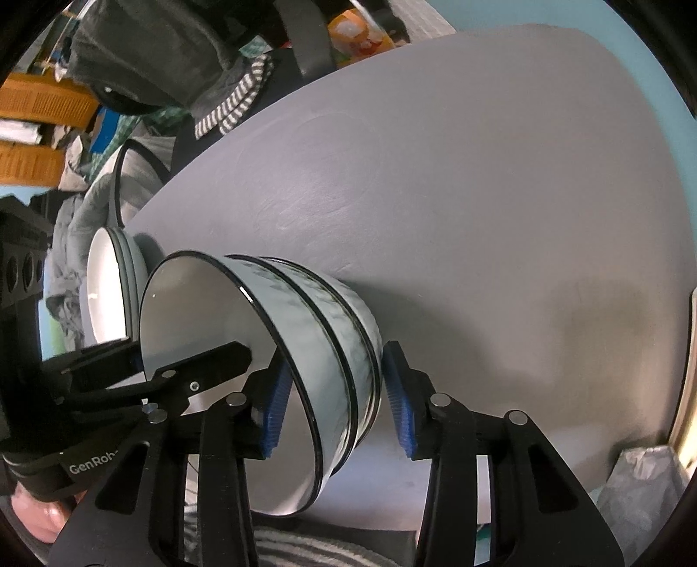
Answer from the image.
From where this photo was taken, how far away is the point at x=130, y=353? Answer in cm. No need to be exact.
12 cm
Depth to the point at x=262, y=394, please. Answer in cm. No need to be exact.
8 cm
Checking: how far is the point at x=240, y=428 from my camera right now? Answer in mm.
67 mm
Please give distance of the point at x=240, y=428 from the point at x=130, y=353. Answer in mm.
117 mm
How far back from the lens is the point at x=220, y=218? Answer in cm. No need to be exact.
21 cm
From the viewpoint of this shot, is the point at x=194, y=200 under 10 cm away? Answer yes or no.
no
